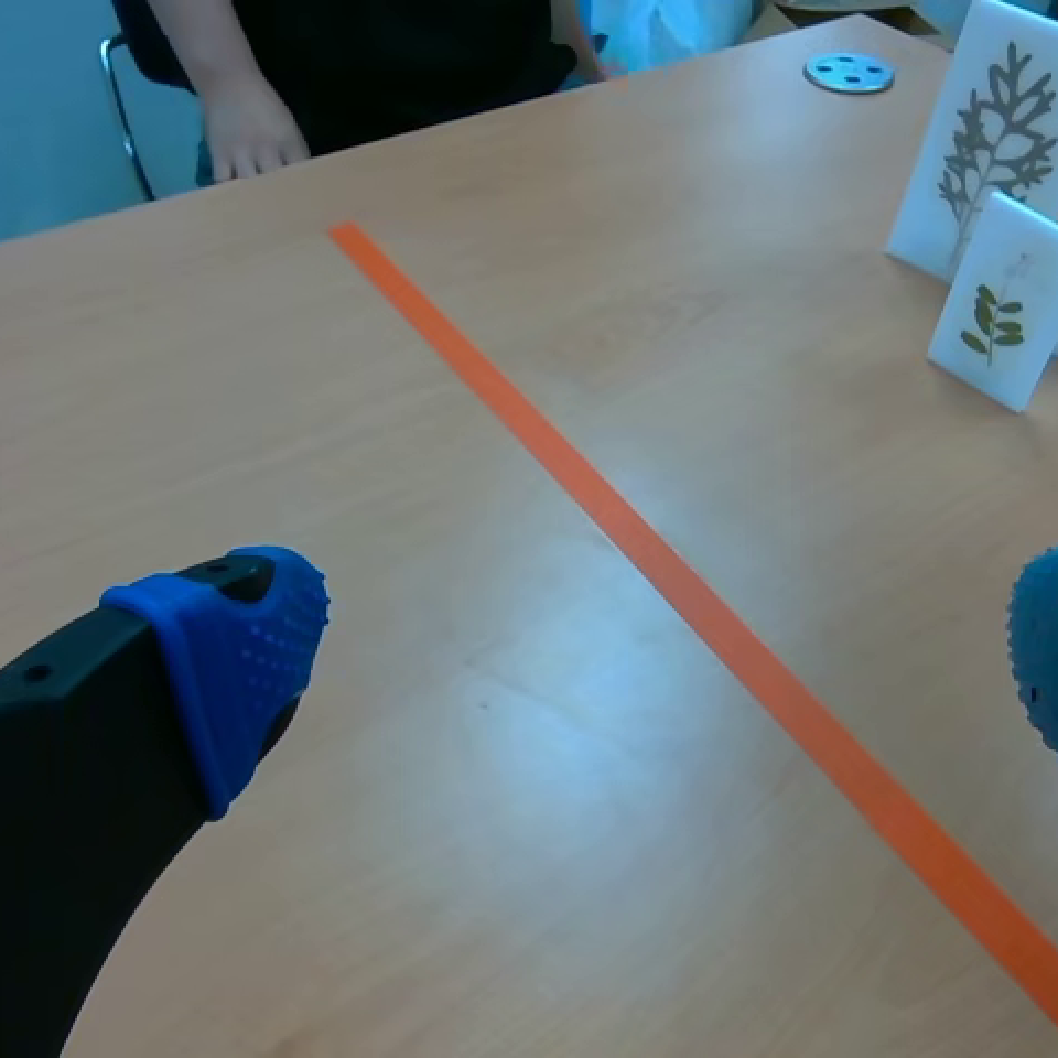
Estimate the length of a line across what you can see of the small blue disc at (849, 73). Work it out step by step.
Actual size ≈ 7.7 cm
Opposite edges: (805, 73), (893, 73)
Size in pixels = 893 - 805 = 88 px
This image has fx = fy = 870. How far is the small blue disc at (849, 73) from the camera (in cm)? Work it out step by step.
Distance from the camera = focal length × actual size / size in pixels = 870 × 7.7 / 88 = 76.1 cm
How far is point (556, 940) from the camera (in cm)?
28.8
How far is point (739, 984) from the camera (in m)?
0.281
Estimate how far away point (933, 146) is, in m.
0.508
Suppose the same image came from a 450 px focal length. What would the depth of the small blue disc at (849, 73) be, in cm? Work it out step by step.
Distance from the camera = focal length × actual size / size in pixels = 450 × 7.7 / 88 = 39.4 cm
